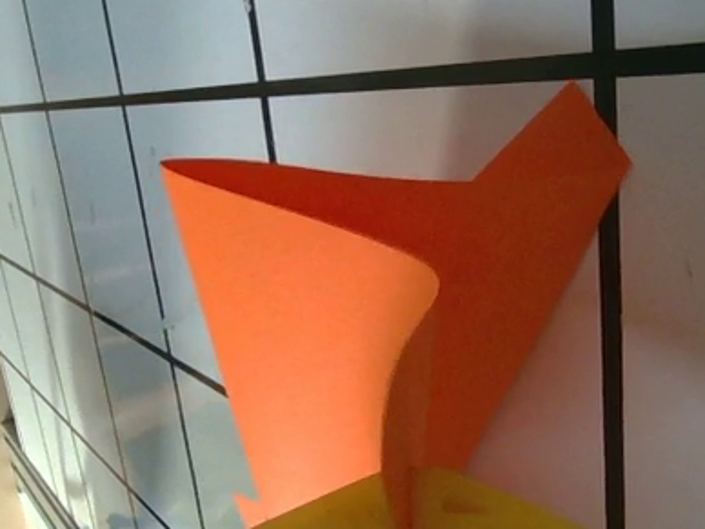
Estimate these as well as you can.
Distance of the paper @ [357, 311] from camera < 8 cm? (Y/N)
N
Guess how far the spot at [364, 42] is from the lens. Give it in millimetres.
Looks like 146 mm.
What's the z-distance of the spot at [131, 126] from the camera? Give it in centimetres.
It's about 25.8 cm away.
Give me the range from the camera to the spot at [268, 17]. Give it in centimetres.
The spot at [268, 17] sits about 17.2 cm away.
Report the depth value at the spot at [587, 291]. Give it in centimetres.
I'd say 11.6 cm.
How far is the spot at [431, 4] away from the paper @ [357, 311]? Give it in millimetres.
Somewhere around 59 mm.
